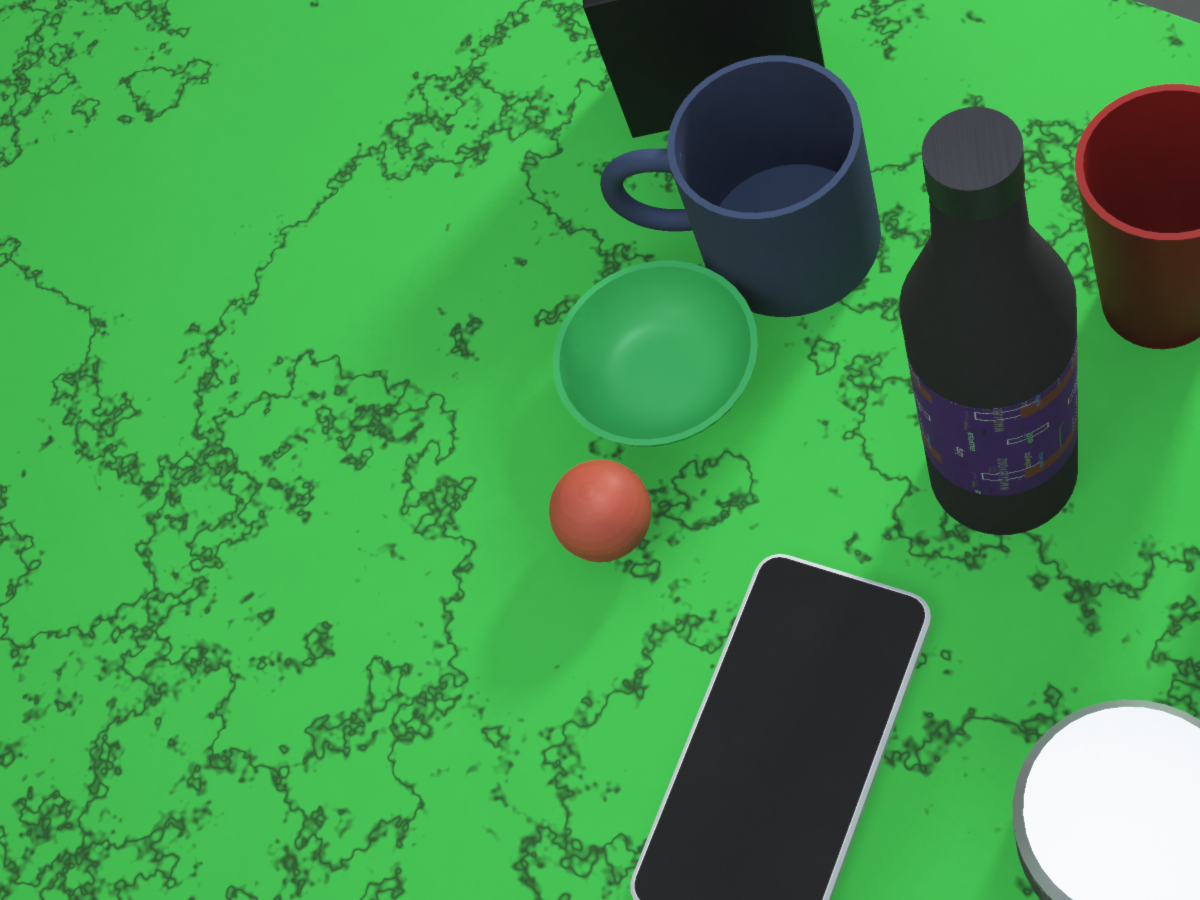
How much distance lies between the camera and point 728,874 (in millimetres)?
695

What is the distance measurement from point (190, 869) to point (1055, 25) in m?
0.534

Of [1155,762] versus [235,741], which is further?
[235,741]

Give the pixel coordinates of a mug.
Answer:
(766, 164)

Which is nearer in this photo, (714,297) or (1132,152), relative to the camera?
(1132,152)

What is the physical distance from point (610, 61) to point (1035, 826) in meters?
0.378

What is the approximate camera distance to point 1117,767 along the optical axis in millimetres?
652

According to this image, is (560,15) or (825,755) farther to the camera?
(560,15)

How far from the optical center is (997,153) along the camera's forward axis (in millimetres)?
544

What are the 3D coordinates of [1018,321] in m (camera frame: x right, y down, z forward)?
(0.138, -0.042, 0.599)

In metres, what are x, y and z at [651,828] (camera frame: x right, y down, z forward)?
(0.020, 0.148, 0.712)

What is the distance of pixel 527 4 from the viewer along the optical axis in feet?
3.000

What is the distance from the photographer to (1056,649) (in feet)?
2.333

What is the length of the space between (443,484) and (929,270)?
28.3cm

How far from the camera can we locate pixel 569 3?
908 millimetres

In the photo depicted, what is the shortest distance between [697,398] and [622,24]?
165 millimetres

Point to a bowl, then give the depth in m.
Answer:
[655,353], 0.806 m

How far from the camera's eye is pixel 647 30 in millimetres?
794

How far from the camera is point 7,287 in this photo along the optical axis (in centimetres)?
91.5
